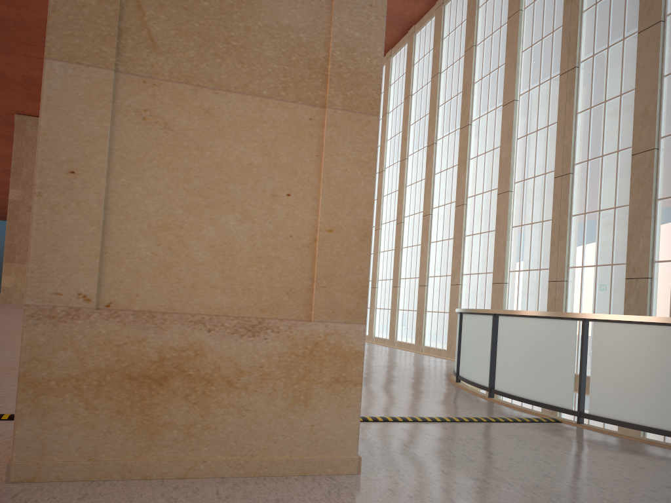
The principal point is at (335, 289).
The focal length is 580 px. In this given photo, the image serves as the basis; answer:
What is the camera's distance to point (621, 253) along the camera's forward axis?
16663 millimetres

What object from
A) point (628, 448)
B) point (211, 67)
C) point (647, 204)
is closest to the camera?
point (211, 67)

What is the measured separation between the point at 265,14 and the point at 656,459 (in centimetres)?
676

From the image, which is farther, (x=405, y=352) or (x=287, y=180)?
(x=405, y=352)

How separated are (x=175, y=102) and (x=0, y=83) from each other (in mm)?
49259

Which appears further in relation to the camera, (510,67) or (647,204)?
(510,67)

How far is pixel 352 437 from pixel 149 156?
321 cm

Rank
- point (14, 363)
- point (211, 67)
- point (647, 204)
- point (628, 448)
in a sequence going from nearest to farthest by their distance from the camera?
point (211, 67) → point (628, 448) → point (14, 363) → point (647, 204)

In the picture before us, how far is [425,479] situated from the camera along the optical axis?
5588 mm

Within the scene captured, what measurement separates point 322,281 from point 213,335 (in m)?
1.14

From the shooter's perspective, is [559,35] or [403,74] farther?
[403,74]

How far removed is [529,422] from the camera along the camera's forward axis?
358 inches

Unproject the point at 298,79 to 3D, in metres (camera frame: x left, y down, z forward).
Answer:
(0.35, -2.01, 5.54)

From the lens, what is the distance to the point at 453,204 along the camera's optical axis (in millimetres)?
26354

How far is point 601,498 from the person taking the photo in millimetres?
5352

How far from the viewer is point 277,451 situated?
213 inches

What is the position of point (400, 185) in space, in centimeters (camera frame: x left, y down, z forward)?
(-359, -572, 3195)

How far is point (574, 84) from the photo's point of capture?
62.0ft

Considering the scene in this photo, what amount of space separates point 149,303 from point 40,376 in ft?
3.44

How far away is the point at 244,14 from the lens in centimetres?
539

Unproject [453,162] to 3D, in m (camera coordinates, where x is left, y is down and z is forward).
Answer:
(-5.40, -5.83, 26.64)

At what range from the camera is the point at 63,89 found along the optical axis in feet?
16.0

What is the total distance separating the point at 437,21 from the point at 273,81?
26.8 meters
